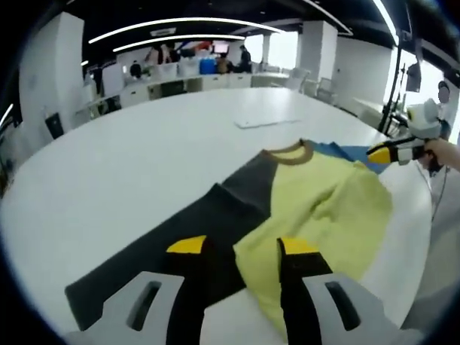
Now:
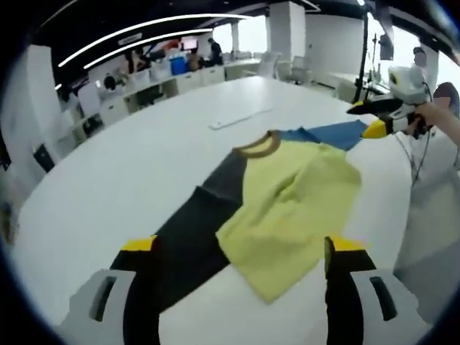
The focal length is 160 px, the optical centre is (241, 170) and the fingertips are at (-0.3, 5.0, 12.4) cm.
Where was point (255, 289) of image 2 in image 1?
[272, 322]
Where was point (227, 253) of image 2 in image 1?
[245, 273]
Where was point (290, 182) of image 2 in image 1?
[327, 197]
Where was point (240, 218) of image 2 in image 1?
[268, 231]
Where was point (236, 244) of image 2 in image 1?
[260, 262]
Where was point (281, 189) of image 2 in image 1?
[317, 203]
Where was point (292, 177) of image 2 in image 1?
[329, 192]
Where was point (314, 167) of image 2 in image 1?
[351, 185]
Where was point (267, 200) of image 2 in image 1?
[302, 214]
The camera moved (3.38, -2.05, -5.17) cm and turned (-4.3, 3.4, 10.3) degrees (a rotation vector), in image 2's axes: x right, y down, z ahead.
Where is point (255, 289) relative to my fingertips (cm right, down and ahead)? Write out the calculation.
Same point in image 1: (272, 322)
Lens distortion: too large to triangulate
Depth by eye ≈ 16.8 cm
Right of the camera ≈ 1.9 cm
Down from the camera ≈ 15.7 cm
From the fingertips = (right, down, depth) - fingertips = (1.9, 15.7, 16.8) - (-0.3, 5.0, 12.4) = (2.2, 10.7, 4.4) cm
Between the fingers? no
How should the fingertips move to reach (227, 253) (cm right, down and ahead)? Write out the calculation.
Same point in image 1: (245, 273)
Lens distortion: too large to triangulate
Depth by eye ≈ 20.2 cm
Right of the camera ≈ -1.9 cm
Down from the camera ≈ 11.6 cm
From the fingertips = (right, down, depth) - fingertips = (-1.9, 11.6, 20.2) - (-0.3, 5.0, 12.4) = (-1.6, 6.6, 7.8) cm
Between the fingers? no
